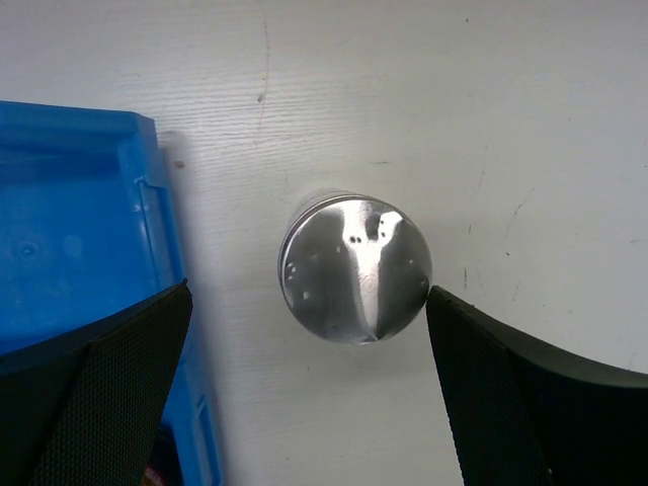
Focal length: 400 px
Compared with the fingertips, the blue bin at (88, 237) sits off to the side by 16.3 cm left.
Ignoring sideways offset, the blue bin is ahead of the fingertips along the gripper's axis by 10.1 cm.
